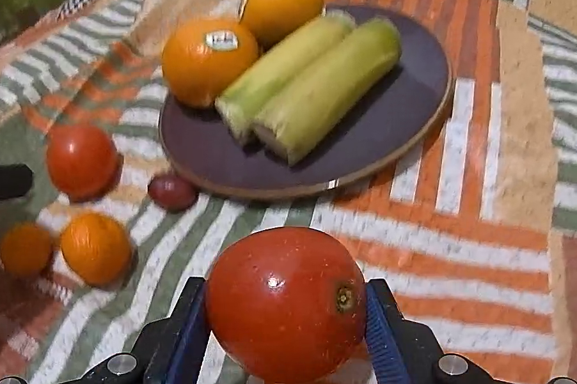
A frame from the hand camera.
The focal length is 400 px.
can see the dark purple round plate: yes
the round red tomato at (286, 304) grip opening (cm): 4.4
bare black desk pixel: not visible
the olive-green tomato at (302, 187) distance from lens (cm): olive-green tomato not found
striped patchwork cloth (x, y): (487, 128)
